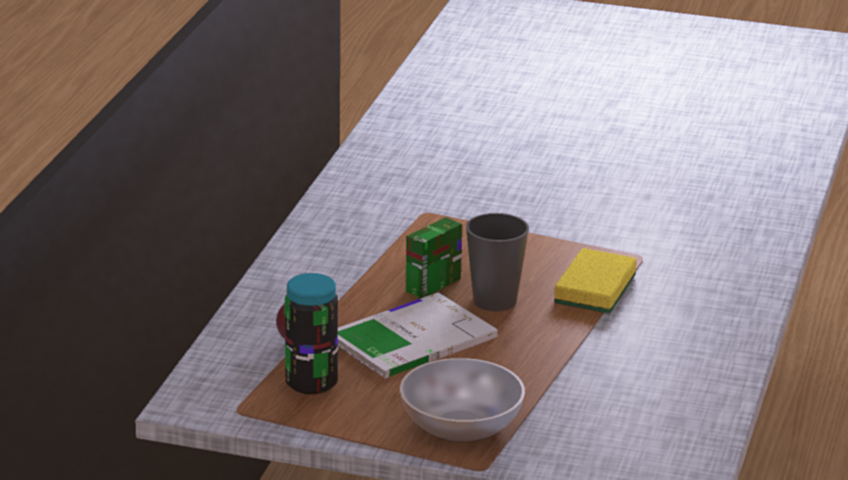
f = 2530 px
Work out how far the sponge at (595,280) is from the jar at (311,333). [m] Number only. 0.44
What depth would a depth sensor at the camera report for the box at (433,257) in m? Number only. 3.18
Depth check: is the point at (821,479) in front of the sponge at (595,280) from the camera's point of view? Write 1 for yes and 0 for no. 0
Estimate how far from the lens the jar at (311,333) is. [m] Number only. 2.93
Tell me how far it is between the box at (433,257) and the point at (677,238). [m] Number only. 0.37
How far away from the viewer does the point at (497,272) sit in m? Number only. 3.13
Find the distance between the bowl at (462,398) and the camera. [m] Number only. 2.96
From this vantage point, how far off is the point at (504,238) in m? Number only. 3.18
